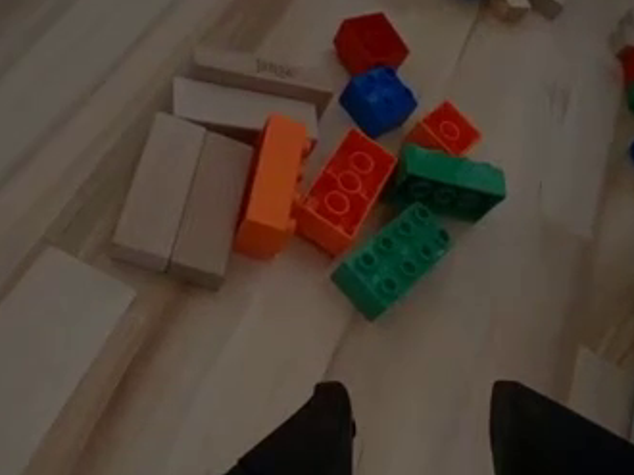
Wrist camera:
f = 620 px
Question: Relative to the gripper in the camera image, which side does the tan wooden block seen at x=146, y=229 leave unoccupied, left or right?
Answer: right

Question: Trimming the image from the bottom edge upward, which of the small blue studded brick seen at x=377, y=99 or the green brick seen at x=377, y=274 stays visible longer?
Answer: the small blue studded brick

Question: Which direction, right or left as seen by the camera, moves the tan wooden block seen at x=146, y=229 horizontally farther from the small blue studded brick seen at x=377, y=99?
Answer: left

